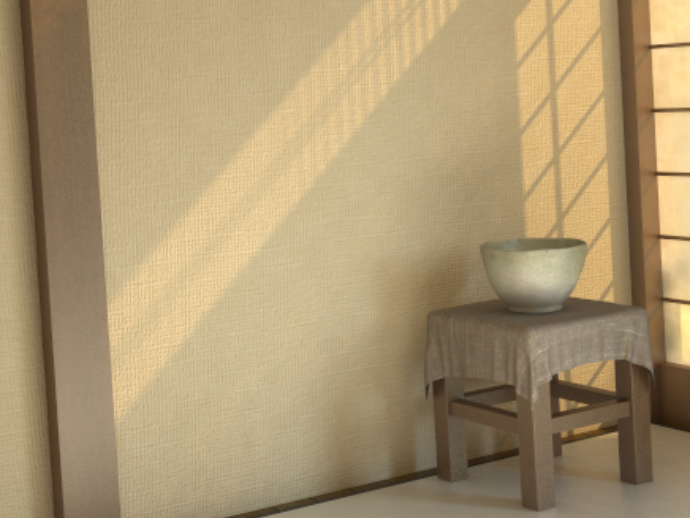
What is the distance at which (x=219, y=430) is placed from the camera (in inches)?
185

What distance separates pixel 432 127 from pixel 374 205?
0.38m

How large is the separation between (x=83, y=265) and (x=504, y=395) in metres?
1.66

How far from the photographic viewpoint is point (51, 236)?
4215mm

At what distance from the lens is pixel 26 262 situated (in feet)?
14.0

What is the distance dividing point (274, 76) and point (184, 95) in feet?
1.16

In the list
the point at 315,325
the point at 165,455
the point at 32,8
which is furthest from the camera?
the point at 315,325

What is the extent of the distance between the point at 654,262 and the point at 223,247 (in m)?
1.92

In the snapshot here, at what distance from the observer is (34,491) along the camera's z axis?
434cm

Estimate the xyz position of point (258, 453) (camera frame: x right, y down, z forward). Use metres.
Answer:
(-0.29, 0.65, 4.78)

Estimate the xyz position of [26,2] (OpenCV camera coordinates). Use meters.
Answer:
(-0.96, -0.77, 4.14)

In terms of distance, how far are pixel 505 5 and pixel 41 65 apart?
6.25 feet

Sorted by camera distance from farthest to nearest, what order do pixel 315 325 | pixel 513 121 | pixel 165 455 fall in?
pixel 513 121
pixel 315 325
pixel 165 455

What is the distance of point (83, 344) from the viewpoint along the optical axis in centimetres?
430

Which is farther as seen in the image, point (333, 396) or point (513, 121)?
point (513, 121)

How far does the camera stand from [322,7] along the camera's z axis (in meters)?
4.79

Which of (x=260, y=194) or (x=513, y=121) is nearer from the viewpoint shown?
(x=260, y=194)

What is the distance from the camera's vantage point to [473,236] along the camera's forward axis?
5.24 metres

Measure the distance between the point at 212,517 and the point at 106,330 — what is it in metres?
0.78

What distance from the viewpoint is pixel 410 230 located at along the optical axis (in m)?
5.08

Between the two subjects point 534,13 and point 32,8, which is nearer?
point 32,8

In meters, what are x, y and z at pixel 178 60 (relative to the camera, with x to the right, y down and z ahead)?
(-0.54, -0.64, 4.50)

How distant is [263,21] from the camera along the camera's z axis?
4.67m
